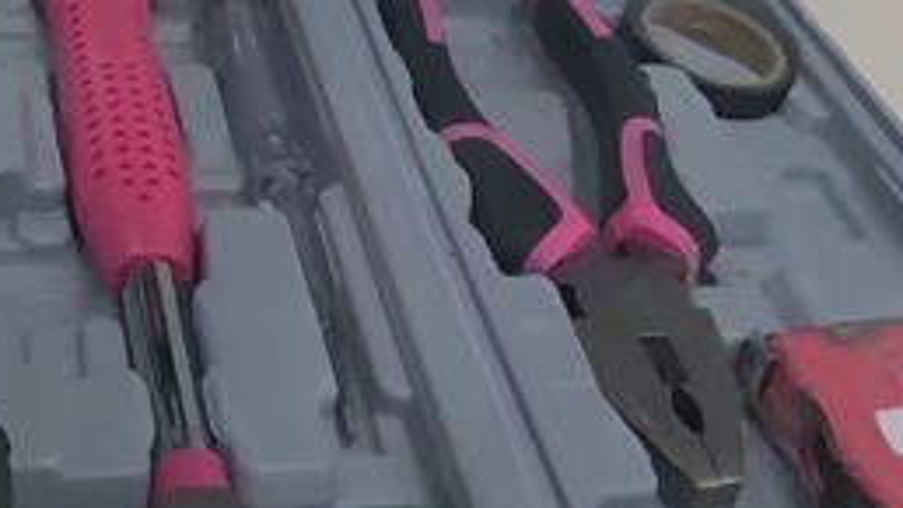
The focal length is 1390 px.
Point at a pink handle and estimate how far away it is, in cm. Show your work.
Pixel: (131, 187)
Endpoints: (62, 123), (172, 105)
Size in pixels = √((172 − 62)² + (123 − 105)²) = 111 px
Physical size ≈ 2.1 cm
Distance from the camera = focal length × physical size ÷ size in pixels = 1390 × 2.1 ÷ 111 = 26.3 cm
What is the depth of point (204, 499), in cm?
20.0
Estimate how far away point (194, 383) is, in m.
0.218
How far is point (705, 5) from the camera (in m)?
0.345
